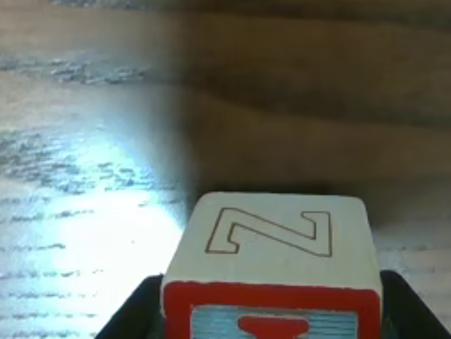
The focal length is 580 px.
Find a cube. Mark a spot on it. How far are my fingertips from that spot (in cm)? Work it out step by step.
Where the fingertips would meet: pixel (259, 320), depth: about 9.5 cm
Cube: pixel (272, 279), depth: about 7.9 cm
Forward = object depth - fingertip depth = 7.9 - 9.5 = -1.6 cm
Right of the fingertips: about 0.2 cm
Down from the fingertips: about -1.2 cm
Distance = sqrt(forward^2 + right^2 + down^2) = sqrt((-1.6)^2 + 0.2^2 + (-1.2)^2) = 2.0 cm
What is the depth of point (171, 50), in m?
0.102
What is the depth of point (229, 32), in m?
0.101
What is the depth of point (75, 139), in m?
0.107
